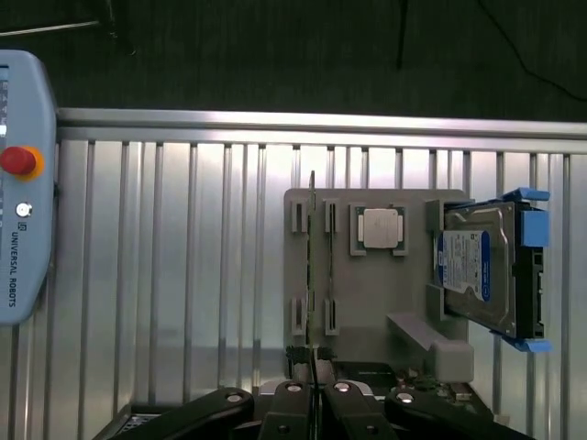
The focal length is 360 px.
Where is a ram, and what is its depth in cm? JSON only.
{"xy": [312, 238], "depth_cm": 39.8}
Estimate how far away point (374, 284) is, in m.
0.408
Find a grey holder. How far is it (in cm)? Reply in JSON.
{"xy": [404, 303], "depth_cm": 40.8}
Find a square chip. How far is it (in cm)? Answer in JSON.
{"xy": [378, 228], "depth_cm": 39.7}
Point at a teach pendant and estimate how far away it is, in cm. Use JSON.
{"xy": [23, 183], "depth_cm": 38.1}
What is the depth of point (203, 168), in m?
0.418
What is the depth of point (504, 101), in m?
1.294
